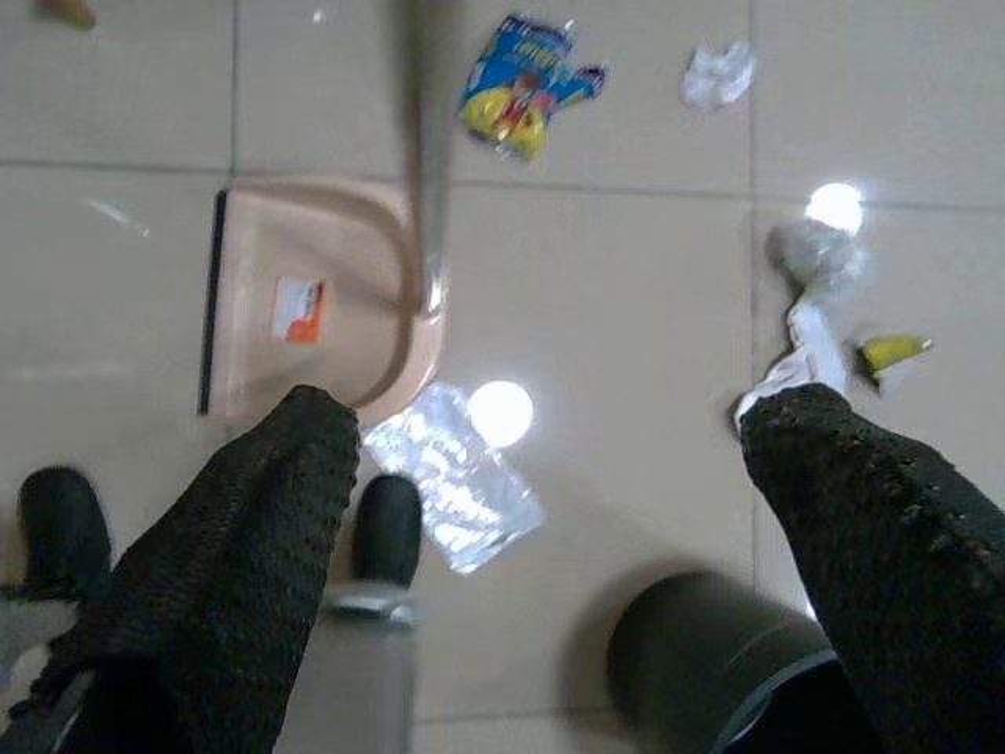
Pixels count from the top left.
(1) How wide is the crumpled tissue, for grasping purposes?
Solution: 0.060 m
(2) camera to the crumpled tissue distance pls
Solution: 0.679 m
(3) Guess how far the foil scrap is from the lens.
Solution: 0.653 m
